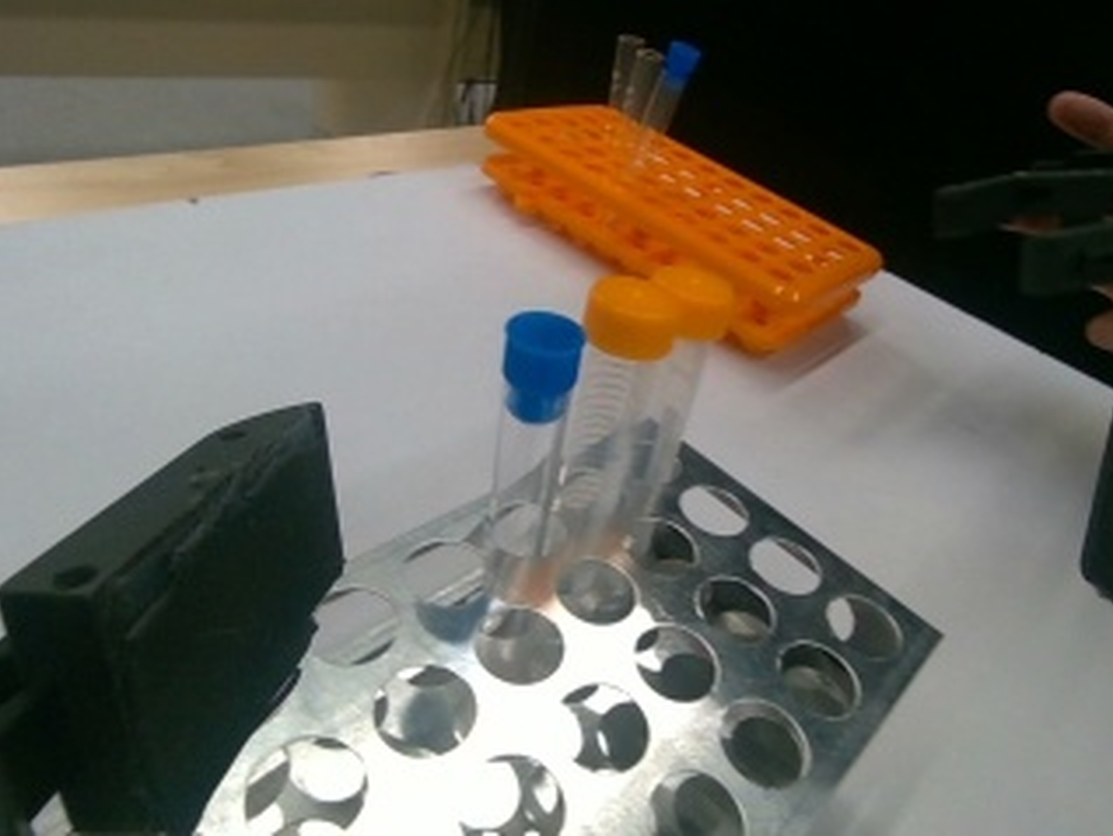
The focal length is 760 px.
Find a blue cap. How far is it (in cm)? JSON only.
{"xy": [544, 337], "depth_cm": 15.1}
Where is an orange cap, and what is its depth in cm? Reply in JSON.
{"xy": [631, 316], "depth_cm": 16.1}
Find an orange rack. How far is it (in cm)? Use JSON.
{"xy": [649, 204], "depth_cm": 43.6}
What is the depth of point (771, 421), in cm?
38.3
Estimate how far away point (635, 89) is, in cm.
43.7
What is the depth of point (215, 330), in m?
0.32
